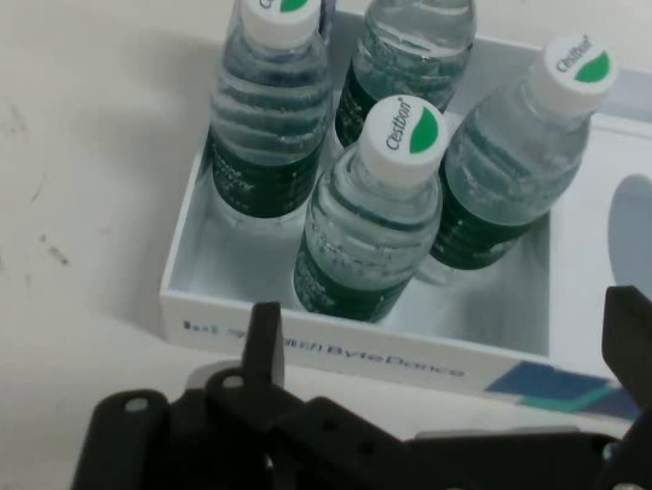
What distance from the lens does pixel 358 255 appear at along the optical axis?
0.313 meters

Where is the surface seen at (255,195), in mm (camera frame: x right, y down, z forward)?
(-37, -26, 388)

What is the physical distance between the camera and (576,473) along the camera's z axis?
0.108 metres

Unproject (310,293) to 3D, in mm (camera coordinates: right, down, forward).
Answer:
(-8, 25, 369)

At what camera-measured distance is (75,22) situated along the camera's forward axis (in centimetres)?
49.6

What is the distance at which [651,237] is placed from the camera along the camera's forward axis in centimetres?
39.7

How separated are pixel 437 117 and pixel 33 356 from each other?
26.2cm

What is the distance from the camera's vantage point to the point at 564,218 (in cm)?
39.2

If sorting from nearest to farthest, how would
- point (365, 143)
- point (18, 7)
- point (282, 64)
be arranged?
point (365, 143), point (282, 64), point (18, 7)

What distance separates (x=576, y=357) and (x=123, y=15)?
1.204 ft

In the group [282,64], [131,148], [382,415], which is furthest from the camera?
[131,148]

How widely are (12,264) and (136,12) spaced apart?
19.8cm

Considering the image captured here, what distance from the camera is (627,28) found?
0.568 m

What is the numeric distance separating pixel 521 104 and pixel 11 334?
0.293m

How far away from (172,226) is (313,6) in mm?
196

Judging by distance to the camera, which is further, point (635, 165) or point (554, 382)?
point (635, 165)

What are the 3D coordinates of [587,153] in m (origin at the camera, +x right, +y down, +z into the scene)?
(0.146, -0.052, 0.412)

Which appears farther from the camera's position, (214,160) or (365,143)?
(214,160)

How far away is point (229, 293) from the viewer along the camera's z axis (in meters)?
0.426

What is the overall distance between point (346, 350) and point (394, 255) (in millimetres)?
87

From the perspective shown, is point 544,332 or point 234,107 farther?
point 544,332

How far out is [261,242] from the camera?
17.38 inches

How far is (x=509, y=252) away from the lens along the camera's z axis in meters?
0.437
